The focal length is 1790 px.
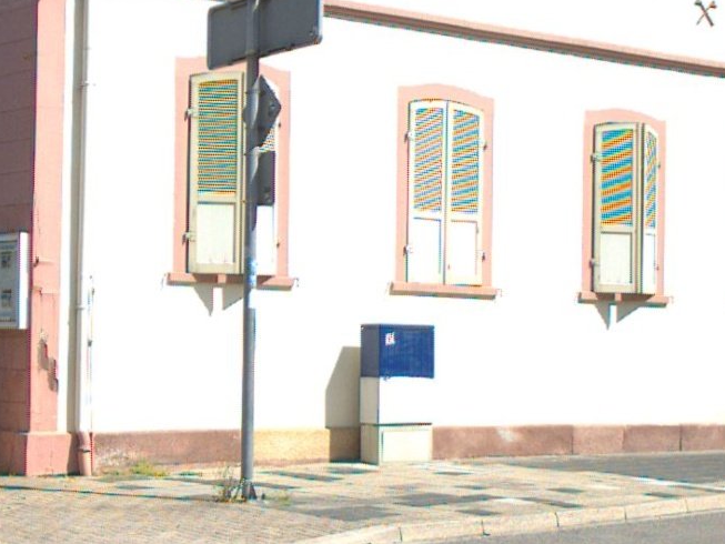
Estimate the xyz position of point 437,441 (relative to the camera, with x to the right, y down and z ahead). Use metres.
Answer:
(0.80, 1.73, 19.41)

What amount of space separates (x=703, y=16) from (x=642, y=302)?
353 cm

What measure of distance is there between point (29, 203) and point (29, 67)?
1.21 metres

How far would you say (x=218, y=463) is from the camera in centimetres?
1755

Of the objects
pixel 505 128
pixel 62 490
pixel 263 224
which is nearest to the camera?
pixel 62 490

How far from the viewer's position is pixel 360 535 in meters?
12.9

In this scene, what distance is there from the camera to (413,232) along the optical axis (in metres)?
19.2

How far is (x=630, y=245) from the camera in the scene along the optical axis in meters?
21.1

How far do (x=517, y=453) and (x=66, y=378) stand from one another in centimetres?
588

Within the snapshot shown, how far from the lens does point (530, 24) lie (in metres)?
20.4

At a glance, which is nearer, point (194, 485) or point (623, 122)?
point (194, 485)

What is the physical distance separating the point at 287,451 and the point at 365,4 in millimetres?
4526

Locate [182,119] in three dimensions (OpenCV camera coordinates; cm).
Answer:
(-175, -141, 1738)

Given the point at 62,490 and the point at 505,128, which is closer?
the point at 62,490

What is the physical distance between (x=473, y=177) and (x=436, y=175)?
568 millimetres

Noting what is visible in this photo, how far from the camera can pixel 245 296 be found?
17.8 m

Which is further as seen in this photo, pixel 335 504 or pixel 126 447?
pixel 126 447

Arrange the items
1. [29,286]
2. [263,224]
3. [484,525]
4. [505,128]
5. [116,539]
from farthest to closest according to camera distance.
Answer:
1. [505,128]
2. [263,224]
3. [29,286]
4. [484,525]
5. [116,539]

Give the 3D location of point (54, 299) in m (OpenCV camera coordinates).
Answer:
(-2.84, 0.24, 16.39)

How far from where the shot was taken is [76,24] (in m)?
16.6

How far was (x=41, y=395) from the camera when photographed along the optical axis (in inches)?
643

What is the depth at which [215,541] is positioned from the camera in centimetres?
1265

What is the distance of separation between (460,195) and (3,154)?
5.32 metres
